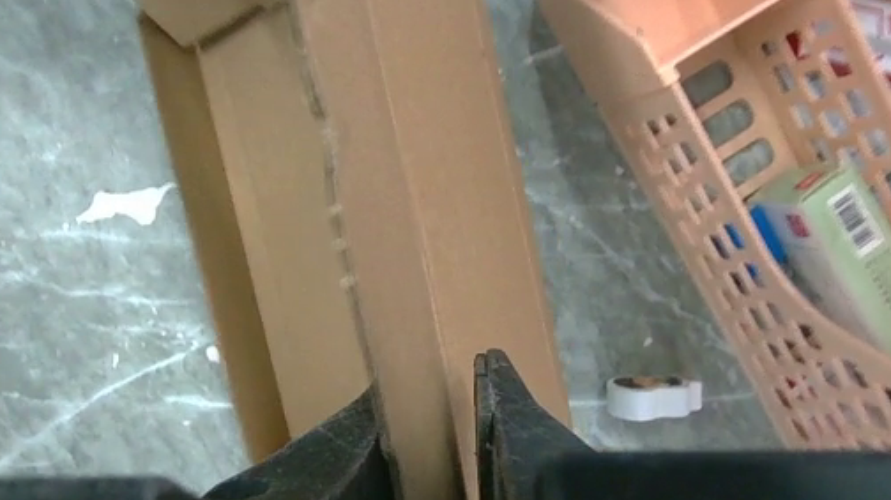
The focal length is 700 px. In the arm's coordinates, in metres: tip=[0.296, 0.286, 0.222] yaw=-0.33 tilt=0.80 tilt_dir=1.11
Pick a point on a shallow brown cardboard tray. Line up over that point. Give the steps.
Shallow brown cardboard tray: at (336, 119)
Going straight down, the gripper lands at: (420, 271)
Error right in the picture ≈ -0.024 m
Error up in the picture ≈ 0.042 m
Picture right, in the arm's axes = (cos(yaw), sin(yaw)) = (cos(-0.33), sin(-0.33)) = (0.946, -0.324)
Picture up, in the arm's axes = (-sin(yaw), cos(yaw)) = (0.324, 0.946)
Move = error right · picture right + error up · picture up = -0.024 · (0.946, -0.324) + 0.042 · (0.324, 0.946) = (-0.009, 0.048) m
New position = tip + move = (0.296, 0.286) + (-0.009, 0.048) = (0.287, 0.334) m
Length of the move = √((-0.009)² + 0.048²) = 0.049 m
Lined up before the move (within 0.02 m)? 0.049 ≥ 0.02, so no
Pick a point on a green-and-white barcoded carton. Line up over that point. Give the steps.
Green-and-white barcoded carton: at (847, 257)
Going straight down, the gripper lands at: (420, 271)
Error right in the picture ≈ 0.196 m
Error up in the picture ≈ 0.010 m
Picture right, in the arm's axes = (cos(yaw), sin(yaw)) = (cos(-0.33), sin(-0.33)) = (0.946, -0.324)
Picture up, in the arm's axes = (-sin(yaw), cos(yaw)) = (0.324, 0.946)
Move = error right · picture right + error up · picture up = 0.196 · (0.946, -0.324) + 0.010 · (0.324, 0.946) = (0.189, -0.054) m
New position = tip + move = (0.296, 0.286) + (0.189, -0.054) = (0.485, 0.232) m
Length of the move = √(0.189² + (-0.054)²) = 0.197 m
Lined up before the move (within 0.02 m)? 0.197 ≥ 0.02, so no
